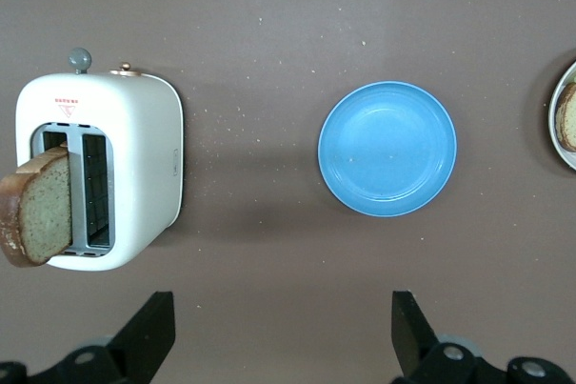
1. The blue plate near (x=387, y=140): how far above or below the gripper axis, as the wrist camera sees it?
2.2 in up
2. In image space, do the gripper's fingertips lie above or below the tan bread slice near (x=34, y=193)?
below
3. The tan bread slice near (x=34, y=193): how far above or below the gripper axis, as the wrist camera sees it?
0.5 in up
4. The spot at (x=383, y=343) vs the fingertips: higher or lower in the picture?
lower
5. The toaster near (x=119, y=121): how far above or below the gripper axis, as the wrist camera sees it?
3.2 in up
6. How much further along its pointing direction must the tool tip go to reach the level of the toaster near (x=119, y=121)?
9.0 in
